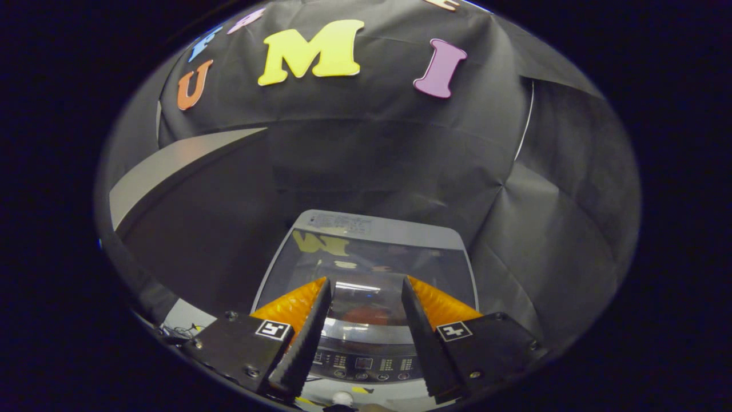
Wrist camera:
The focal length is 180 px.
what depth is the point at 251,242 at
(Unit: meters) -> 0.280 m
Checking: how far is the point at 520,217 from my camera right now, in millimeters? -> 495 mm
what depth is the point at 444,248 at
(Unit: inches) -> 13.2 in
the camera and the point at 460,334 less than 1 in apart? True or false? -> false
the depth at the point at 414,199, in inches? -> 30.7 in
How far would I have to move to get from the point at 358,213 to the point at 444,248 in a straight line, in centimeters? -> 55.6 cm
